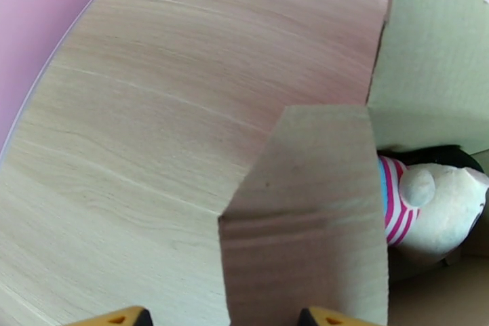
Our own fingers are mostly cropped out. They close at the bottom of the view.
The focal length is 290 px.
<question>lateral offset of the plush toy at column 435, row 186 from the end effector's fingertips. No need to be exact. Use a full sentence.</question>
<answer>In the left-right direction, the plush toy at column 435, row 186 is displaced from the claw by 16 centimetres to the right.</answer>
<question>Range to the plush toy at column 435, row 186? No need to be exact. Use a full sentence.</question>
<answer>The camera is separated from the plush toy at column 435, row 186 by 16 centimetres.</answer>
